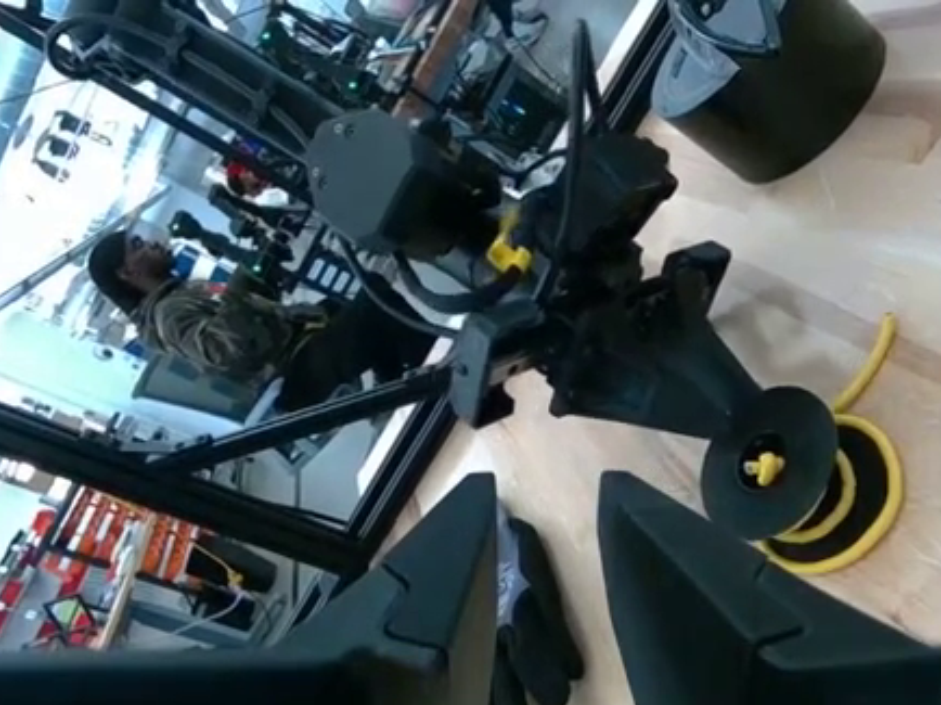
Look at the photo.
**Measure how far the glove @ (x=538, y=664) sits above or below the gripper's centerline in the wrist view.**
down: 207 millimeters

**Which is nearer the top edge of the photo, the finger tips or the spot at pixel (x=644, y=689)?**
the finger tips

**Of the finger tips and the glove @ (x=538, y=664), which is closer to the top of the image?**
the finger tips

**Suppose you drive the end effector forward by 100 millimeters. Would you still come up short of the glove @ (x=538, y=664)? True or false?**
true

